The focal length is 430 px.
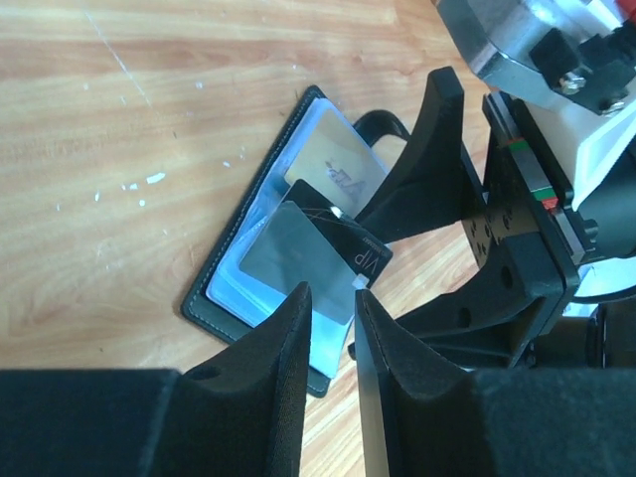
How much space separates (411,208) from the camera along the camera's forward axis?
9.12 inches

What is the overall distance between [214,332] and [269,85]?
139mm

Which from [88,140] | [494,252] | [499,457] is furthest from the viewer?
[88,140]

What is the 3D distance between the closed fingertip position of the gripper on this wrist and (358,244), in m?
0.093

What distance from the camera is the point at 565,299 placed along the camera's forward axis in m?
0.134

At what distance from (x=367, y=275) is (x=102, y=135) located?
15.2cm

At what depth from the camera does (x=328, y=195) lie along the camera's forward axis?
0.820ft

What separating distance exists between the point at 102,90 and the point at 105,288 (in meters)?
0.083

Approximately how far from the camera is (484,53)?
0.113 meters

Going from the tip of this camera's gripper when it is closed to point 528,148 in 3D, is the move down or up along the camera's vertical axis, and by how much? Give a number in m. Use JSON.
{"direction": "up", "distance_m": 0.053}

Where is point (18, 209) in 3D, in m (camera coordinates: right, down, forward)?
(-0.109, -0.011, 0.159)

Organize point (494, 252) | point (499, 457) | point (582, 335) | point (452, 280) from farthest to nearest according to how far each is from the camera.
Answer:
point (582, 335) > point (452, 280) > point (494, 252) > point (499, 457)

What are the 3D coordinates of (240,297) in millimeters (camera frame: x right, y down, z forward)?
(-37, 29, 209)

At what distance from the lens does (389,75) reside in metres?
0.325

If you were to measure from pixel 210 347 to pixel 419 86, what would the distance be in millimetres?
269

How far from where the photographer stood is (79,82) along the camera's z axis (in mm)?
177

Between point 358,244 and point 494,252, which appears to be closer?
point 494,252

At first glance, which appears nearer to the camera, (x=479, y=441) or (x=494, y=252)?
(x=479, y=441)

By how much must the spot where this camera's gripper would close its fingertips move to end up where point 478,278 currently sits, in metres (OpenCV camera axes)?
(0.055, -0.005, 0.009)

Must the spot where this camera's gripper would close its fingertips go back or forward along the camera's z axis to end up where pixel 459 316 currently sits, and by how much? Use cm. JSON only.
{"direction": "forward", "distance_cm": 2.0}

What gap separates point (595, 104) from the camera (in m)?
0.110

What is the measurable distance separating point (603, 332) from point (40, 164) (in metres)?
0.438

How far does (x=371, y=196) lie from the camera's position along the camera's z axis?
0.273 meters

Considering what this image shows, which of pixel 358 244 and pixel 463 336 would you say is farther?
pixel 358 244

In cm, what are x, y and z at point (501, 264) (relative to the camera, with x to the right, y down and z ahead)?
(6.3, 0.9, 14.3)

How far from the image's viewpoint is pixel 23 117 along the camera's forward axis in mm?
163

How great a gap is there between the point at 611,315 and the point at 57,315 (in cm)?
42.2
